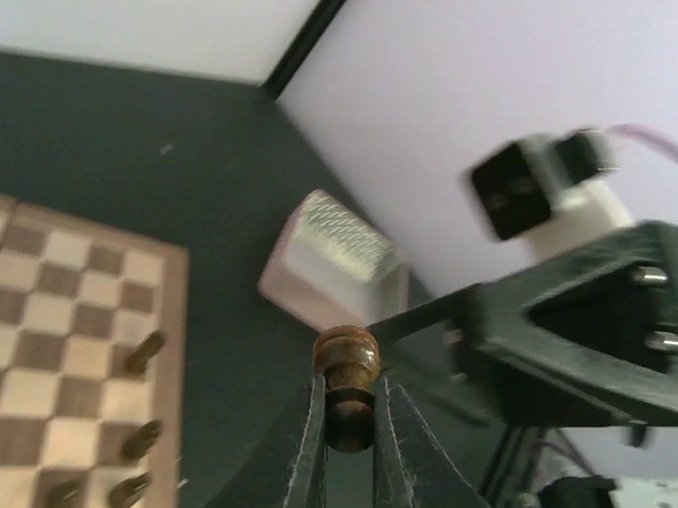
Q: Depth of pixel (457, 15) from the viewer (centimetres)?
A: I'd say 68.8 centimetres.
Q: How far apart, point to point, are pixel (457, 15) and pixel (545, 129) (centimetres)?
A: Straight line: 22.4 centimetres.
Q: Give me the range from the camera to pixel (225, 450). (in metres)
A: Approximately 0.379 metres.
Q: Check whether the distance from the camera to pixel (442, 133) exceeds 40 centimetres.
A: yes
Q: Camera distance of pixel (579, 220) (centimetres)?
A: I'd say 19.6 centimetres.
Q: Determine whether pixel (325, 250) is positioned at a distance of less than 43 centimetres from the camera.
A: no
